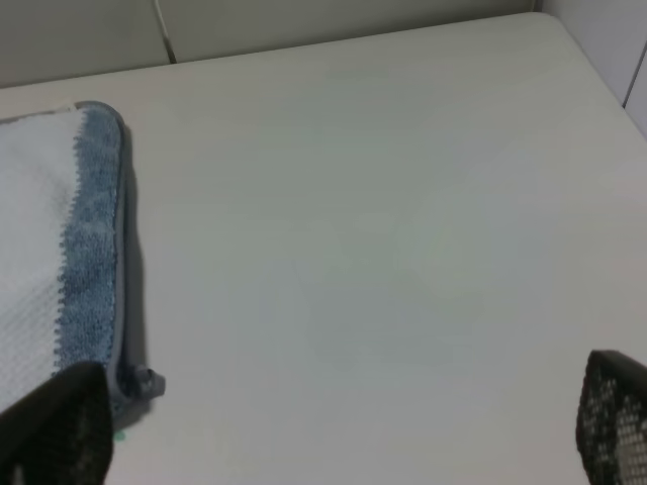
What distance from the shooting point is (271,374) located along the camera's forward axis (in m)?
0.42

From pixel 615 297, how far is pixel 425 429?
0.17m

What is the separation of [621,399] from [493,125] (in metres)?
0.50

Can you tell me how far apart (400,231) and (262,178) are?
5.37 inches

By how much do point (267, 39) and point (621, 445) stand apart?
2.069 feet

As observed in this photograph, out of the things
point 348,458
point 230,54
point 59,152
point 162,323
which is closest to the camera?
point 348,458

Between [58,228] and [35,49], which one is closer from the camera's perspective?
[58,228]

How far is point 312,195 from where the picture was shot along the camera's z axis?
0.53 metres

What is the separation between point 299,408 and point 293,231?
15.4 centimetres

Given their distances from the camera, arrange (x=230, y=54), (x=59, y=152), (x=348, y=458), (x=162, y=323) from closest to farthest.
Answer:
(x=348, y=458), (x=162, y=323), (x=59, y=152), (x=230, y=54)

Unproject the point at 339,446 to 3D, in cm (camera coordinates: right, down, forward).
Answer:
(0.7, 12.6, 38.4)

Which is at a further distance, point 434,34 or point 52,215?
point 434,34

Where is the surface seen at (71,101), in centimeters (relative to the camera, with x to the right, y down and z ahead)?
(-26.2, -14.5, 63.6)

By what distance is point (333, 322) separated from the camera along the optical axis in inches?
17.43

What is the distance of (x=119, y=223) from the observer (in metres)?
0.50

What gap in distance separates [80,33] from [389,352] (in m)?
0.46

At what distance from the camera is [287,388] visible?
1.352 feet

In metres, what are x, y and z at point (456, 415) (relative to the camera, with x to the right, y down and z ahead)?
(0.082, 0.109, 0.392)

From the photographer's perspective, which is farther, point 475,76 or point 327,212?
point 475,76

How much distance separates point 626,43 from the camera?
0.55 m

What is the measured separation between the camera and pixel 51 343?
436 millimetres

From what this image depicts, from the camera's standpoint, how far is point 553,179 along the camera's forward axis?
0.52 m

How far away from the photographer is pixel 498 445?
37.8 cm
